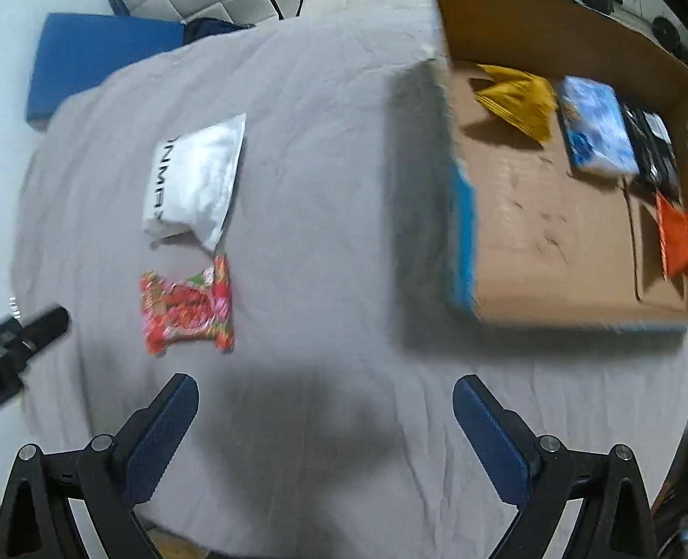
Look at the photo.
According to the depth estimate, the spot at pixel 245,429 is 0.269 m from the camera.
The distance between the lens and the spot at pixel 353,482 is 0.246 m.
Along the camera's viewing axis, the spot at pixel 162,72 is 0.329 m out.
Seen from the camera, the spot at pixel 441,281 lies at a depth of 0.246 m.
